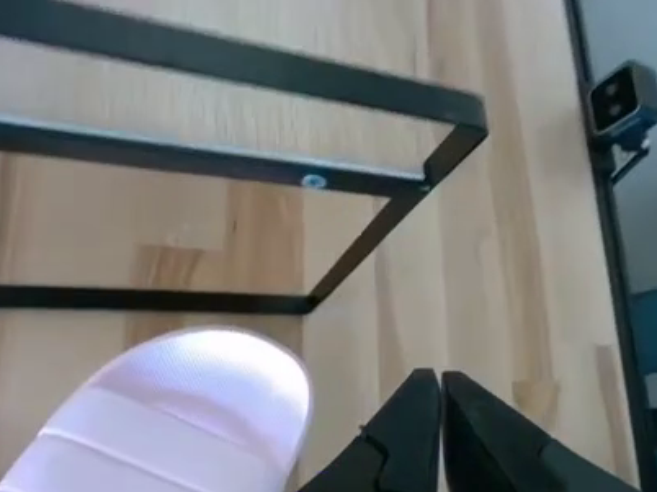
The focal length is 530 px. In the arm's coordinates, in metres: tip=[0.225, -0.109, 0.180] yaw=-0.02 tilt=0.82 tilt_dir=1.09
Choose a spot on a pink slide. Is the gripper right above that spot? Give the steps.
Pink slide: at (182, 425)
Spot straight below the gripper: (263, 453)
Error right in the image ≈ -0.038 m
Error up in the image ≈ 0.012 m
Image right, in the arm's axes = (cos(yaw), sin(yaw)) = (cos(-0.02), sin(-0.02)) = (1.000, -0.020)
Image up, in the arm's axes = (-sin(yaw), cos(yaw)) = (0.020, 1.000)
Move = error right · image right + error up · image up = -0.038 · (1.000, -0.020) + 0.012 · (0.020, 1.000) = (-0.038, 0.013) m
Goal = tip + move = (0.225, -0.109) + (-0.038, 0.013) = (0.187, -0.096) m
Distance to move = √((-0.038)² + 0.013²) = 0.040 m
Lined up (within 0.02 m)? 0.040 ≥ 0.02, so no
